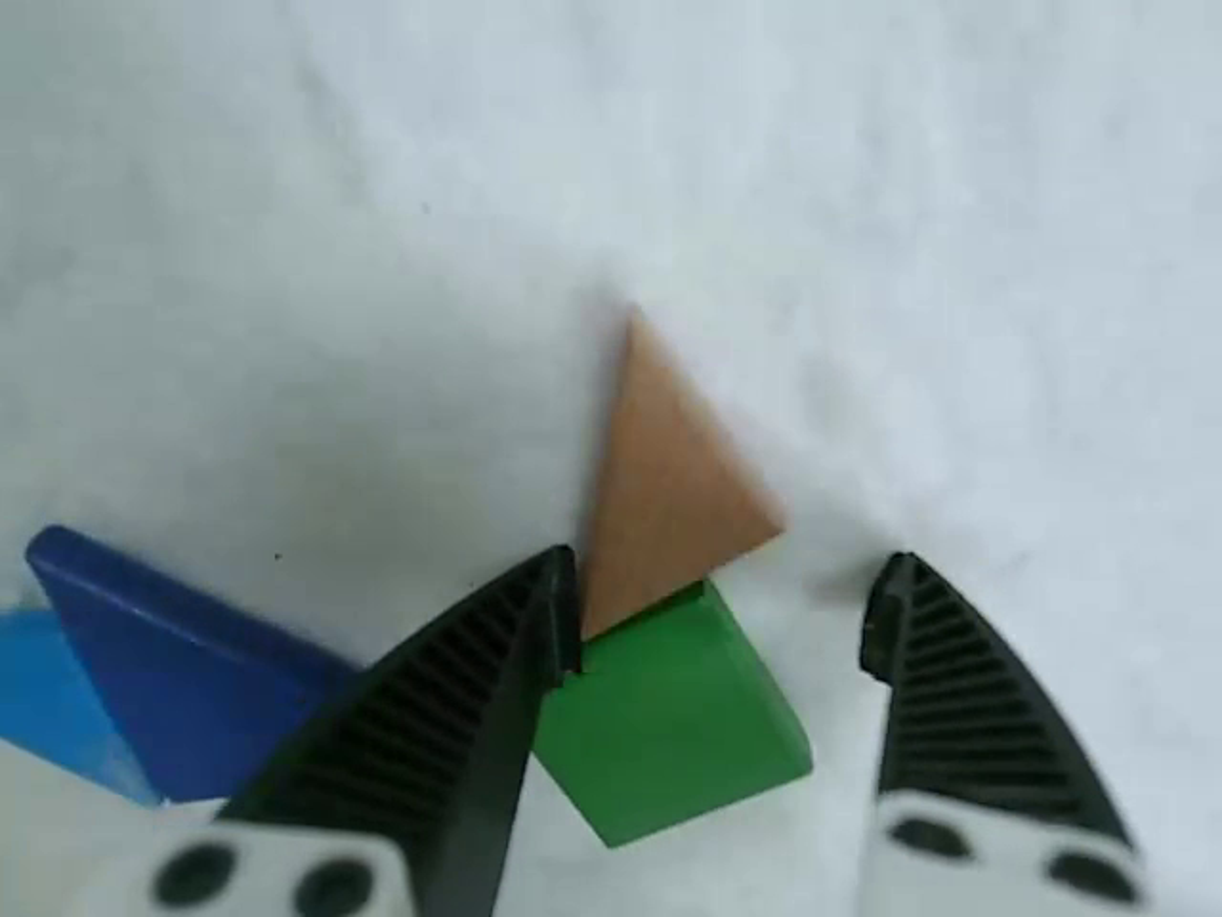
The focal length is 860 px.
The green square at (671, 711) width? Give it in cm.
About 3.6 centimetres, judging by the image.
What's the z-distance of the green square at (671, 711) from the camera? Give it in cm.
The depth is 12.4 centimetres.
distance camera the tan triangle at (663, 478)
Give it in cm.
Estimated at 11.2 centimetres.
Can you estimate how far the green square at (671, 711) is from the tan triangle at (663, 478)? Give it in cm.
Around 3.6 centimetres, point to point.
